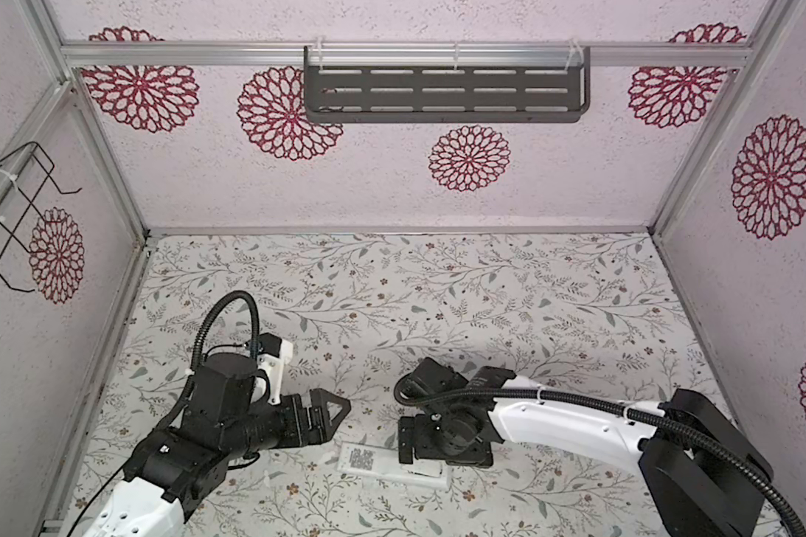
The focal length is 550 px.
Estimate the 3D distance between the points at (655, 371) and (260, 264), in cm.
80.6
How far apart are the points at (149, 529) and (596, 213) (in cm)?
110.9
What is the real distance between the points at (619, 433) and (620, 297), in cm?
68.9
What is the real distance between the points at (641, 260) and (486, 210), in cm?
35.0
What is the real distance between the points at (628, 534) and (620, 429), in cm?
43.5
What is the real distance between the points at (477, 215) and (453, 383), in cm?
64.1
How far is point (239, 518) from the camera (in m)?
0.846
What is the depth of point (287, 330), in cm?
107.0
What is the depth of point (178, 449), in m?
0.559
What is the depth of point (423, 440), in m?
0.788
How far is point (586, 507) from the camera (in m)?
0.855
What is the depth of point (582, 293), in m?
1.127
